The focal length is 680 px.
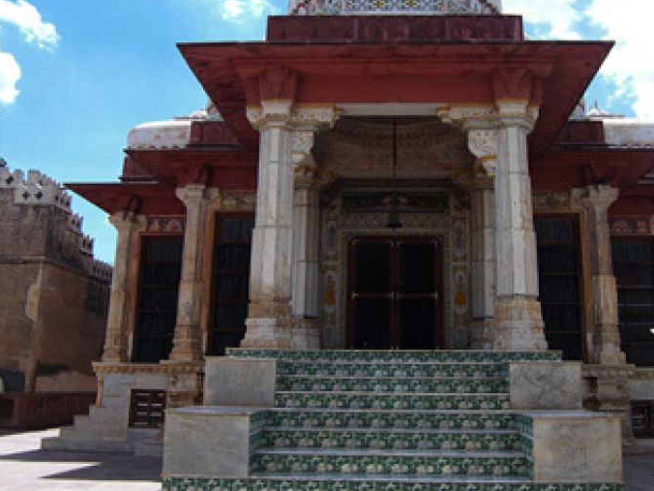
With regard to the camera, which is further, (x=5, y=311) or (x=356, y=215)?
(x=5, y=311)

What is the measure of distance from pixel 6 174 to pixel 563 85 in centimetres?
1490

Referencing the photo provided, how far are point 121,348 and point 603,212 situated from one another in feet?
30.6

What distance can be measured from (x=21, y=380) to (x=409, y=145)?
11.2m

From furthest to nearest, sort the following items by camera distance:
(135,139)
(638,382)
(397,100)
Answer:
(135,139)
(638,382)
(397,100)

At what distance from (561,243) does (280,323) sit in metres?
6.31

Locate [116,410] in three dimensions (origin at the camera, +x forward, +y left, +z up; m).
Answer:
(12.60, 3.74, -2.93)

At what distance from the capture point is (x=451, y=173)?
475 inches

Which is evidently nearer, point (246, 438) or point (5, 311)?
point (246, 438)

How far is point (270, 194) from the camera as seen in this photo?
8714mm

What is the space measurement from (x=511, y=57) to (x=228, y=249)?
6.72m

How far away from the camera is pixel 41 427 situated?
57.3 feet

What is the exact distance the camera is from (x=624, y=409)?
11.2 meters

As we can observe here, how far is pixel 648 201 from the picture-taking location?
42.0ft

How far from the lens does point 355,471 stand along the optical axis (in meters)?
6.03

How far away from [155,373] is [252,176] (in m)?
4.00

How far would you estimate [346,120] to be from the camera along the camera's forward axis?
11911 millimetres

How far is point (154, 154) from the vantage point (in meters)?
12.7

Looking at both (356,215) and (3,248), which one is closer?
(356,215)

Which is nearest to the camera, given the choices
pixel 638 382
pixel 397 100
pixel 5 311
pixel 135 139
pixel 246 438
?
pixel 246 438

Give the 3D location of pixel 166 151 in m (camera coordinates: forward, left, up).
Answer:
(12.63, 2.93, 1.73)

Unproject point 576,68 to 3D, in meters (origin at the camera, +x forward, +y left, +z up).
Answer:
(8.86, -3.38, 2.40)

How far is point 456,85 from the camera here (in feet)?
29.4
